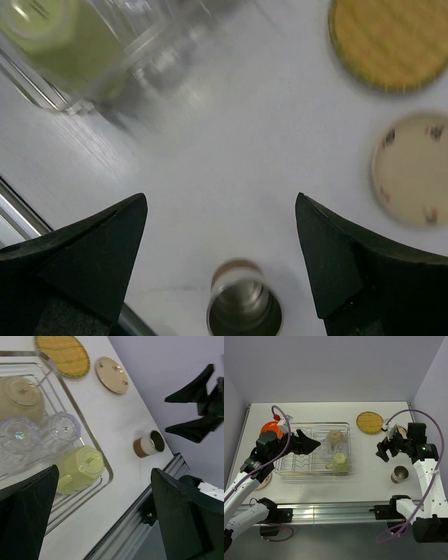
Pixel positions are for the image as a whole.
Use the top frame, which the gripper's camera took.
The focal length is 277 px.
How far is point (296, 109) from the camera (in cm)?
36.4
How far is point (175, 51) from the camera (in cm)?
35.7
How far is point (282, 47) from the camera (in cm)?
36.5
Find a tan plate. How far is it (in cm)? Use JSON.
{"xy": [413, 168], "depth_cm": 36.8}
